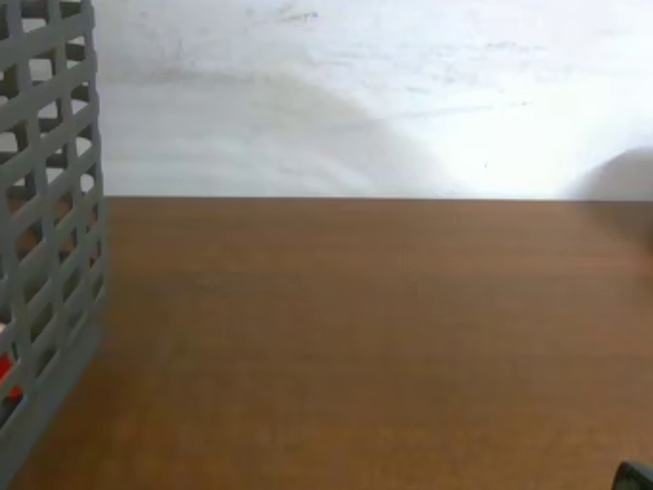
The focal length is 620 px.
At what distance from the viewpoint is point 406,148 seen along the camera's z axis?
62.6 cm

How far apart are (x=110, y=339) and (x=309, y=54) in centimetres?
32.1

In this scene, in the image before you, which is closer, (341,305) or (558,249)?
(341,305)

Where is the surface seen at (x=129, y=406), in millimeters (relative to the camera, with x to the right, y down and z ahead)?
(-116, 95, 358)

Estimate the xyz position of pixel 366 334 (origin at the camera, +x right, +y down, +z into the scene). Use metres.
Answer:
(0.027, 0.062, 0.428)

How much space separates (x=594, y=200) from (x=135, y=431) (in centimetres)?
50.6

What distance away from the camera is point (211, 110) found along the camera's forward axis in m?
0.61

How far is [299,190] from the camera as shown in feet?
2.13

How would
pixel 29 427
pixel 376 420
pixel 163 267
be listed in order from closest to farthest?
pixel 29 427 → pixel 376 420 → pixel 163 267

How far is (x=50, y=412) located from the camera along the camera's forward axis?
1.119ft

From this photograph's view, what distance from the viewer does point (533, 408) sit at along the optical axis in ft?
1.19

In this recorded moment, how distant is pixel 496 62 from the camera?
1.923 feet

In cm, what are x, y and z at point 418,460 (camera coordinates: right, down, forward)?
(4.9, 11.4, 32.5)

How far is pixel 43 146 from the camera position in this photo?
28.5 centimetres

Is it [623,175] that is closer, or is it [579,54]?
[579,54]

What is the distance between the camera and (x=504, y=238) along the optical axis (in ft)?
1.84

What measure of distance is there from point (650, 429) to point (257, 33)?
44.8cm

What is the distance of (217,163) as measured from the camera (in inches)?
25.07

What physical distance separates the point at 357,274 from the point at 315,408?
0.16 m

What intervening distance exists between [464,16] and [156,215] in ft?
1.11

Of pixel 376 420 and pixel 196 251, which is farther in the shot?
pixel 196 251

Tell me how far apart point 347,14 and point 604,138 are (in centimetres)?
27.5

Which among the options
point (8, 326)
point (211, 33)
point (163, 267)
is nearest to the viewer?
point (8, 326)
